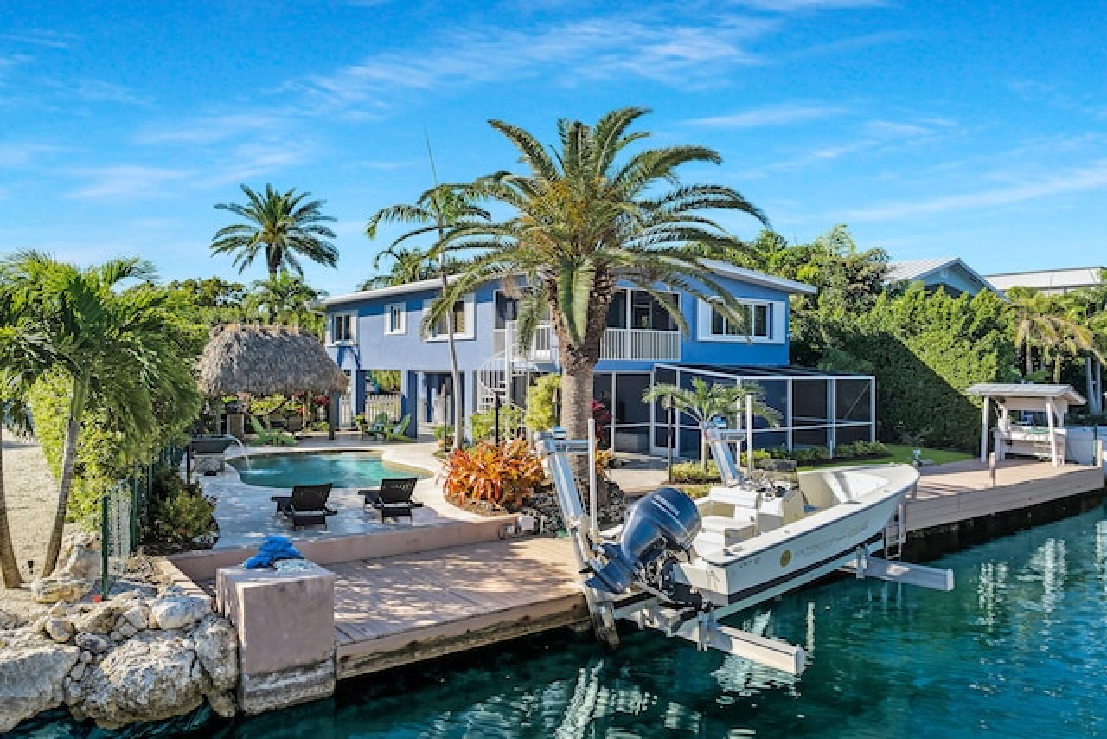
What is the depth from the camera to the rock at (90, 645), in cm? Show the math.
Opposite edges: (73, 639), (111, 645)
True size across the line of sight ≈ 39.1 cm
Apparent size = sqrt((111 - 73)^2 + (645 - 639)^2) = 38 px
Focal length ≈ 790 px
Distance from the camera = focal length * true size / apparent size = 790 * 39.1 / 38 = 812.9 cm
